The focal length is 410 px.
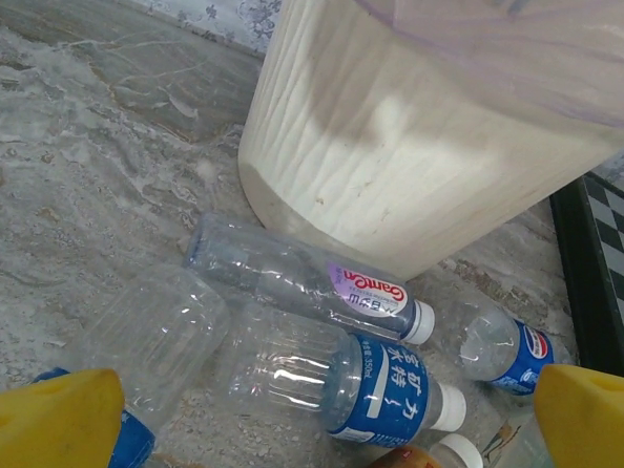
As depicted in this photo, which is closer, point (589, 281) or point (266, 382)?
point (266, 382)

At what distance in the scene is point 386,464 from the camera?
237mm

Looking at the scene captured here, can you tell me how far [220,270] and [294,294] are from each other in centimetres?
4.9

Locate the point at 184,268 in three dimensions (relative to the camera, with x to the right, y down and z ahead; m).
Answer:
(-0.078, 0.021, 0.253)

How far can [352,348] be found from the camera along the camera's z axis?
0.802ft

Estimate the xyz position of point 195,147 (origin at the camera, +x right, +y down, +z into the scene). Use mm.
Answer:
(-98, -73, 351)

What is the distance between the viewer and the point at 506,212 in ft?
0.820

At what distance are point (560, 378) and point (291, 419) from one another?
8.44 inches

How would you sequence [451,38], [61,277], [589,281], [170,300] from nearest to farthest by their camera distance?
[451,38]
[170,300]
[61,277]
[589,281]

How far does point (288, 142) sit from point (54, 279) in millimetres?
167

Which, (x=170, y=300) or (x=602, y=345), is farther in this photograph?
(x=602, y=345)

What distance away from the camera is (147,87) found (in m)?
0.365

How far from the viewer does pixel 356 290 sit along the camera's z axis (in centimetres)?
27.1

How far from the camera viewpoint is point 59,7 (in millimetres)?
372

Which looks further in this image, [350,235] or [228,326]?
[350,235]

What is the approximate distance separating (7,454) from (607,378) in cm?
10.7

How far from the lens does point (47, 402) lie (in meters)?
0.073

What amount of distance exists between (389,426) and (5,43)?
39.8 cm

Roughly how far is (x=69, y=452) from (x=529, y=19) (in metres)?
0.182

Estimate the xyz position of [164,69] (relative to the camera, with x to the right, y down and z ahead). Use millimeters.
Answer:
(-137, -153, 385)

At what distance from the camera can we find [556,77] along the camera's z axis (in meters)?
0.151

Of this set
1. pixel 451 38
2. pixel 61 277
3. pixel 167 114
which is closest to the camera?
pixel 451 38

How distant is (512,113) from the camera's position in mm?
173
